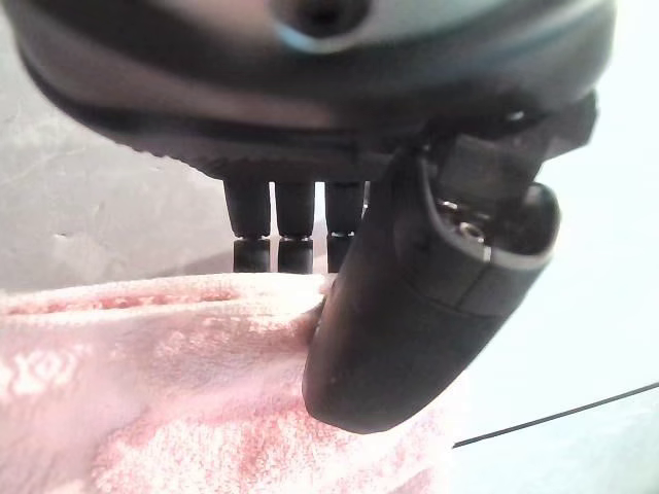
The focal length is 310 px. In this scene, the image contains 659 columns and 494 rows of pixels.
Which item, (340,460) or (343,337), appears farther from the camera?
(340,460)

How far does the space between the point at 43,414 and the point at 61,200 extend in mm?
135

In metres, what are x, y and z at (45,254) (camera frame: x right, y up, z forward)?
(-0.178, 0.003, 0.193)

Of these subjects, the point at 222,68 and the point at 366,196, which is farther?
the point at 366,196

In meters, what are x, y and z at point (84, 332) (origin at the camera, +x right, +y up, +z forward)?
(-0.088, -0.027, 0.111)

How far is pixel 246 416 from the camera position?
0.119 m

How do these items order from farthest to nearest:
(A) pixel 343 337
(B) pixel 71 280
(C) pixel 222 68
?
(B) pixel 71 280, (A) pixel 343 337, (C) pixel 222 68

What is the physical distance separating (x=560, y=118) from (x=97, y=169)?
23.3 centimetres

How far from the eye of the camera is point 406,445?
131mm

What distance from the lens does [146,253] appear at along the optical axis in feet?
0.690

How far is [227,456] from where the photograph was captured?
0.120 metres

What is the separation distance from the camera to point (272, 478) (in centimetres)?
12.1

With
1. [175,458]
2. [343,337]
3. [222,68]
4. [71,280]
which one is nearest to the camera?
[222,68]

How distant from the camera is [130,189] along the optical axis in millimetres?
199

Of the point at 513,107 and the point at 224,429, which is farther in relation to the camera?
the point at 224,429

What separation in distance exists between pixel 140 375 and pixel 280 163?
0.307ft

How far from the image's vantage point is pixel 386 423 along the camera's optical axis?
8.0 cm

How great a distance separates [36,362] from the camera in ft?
0.359

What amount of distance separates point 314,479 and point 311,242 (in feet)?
0.326

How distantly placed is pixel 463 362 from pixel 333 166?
0.056 meters

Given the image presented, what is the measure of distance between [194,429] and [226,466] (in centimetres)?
1.9

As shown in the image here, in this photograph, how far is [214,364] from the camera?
11.0 centimetres

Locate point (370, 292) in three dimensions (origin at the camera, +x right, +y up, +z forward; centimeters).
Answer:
(0.8, -0.7, 6.1)
